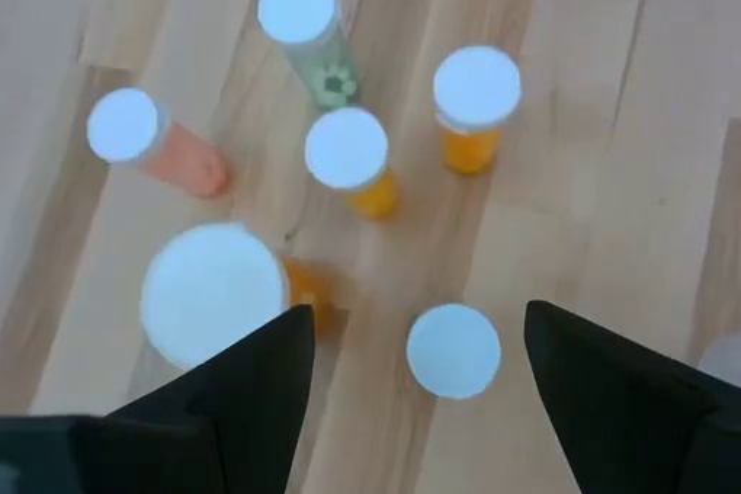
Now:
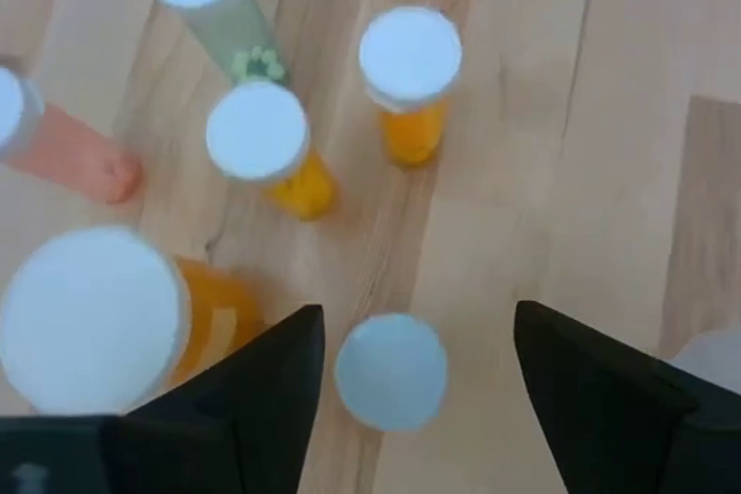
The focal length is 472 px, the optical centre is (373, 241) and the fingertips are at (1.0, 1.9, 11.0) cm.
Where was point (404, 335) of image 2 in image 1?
[461, 322]
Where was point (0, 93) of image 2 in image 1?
[139, 114]
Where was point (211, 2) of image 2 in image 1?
[308, 40]
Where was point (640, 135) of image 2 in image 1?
[679, 154]
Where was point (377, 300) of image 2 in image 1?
[433, 291]
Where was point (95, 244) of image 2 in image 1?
[218, 236]
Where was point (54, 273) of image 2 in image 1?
[187, 259]
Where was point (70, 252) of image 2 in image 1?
[199, 241]
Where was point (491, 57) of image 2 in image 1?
[544, 79]
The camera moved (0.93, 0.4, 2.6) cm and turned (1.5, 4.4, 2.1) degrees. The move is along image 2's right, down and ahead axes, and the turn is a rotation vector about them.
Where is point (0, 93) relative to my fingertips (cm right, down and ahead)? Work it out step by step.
Match in image 1: (139, 114)
Lens distortion: small
Without the rotation = (139, 114) rotated by (-1.5, -4.4, -2.1) degrees = (89, 132)
Shift in x = 89 − 0 = 89 px
Pixels from centre = 89 − 373 = -284 px
Depth = (focal length × move right − pixels from centre × move ahead) ÷ shift = (472 × 0.93 − (-284) × 2.6) ÷ 89 = (438.96 − (-738.4)) ÷ 89 = 1177.36 ÷ 89 = 13.2 cm
Right of the camera = (x − centre x) × depth ÷ focal length = (0 − 373) × 13.2 ÷ 472 = -10.4 cm
Down from the camera = (y − centre y) × depth ÷ focal length = (93 − 241) × 13.2 ÷ 472 = -4.1 cm
From the fingertips = (right, down, depth) − fingertips = (-10.4, -4.1, 13.2) − (1.0, 1.9, 11.0) = (-11.4, -6.0, 2.2) cm
Would closing now pinch that exact spot? no
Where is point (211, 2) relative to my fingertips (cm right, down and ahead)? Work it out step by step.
Match in image 1: (308, 40)
Lens distortion: small
Without the rotation = (308, 40) rotated by (-1.5, -4.4, -2.1) degrees = (264, 55)
Shift in x = 264 − 211 = 53 px
Pixels from centre = 264 − 373 = -109 px
Depth = (focal length × move right − pixels from centre × move ahead) ÷ shift = (472 × 0.93 − (-109) × 2.6) ÷ 53 = (438.96 − (-283.4)) ÷ 53 = 722.36 ÷ 53 = 13.6 cm
Right of the camera = (x − centre x) × depth ÷ focal length = (211 − 373) × 13.6 ÷ 472 = -4.7 cm
Down from the camera = (y − centre y) × depth ÷ focal length = (2 − 241) × 13.6 ÷ 472 = -6.9 cm
From the fingertips = (right, down, depth) − fingertips = (-4.7, -6.9, 13.6) − (1.0, 1.9, 11.0) = (-5.7, -8.8, 2.6) cm
Would closing now pinch that exact spot? no
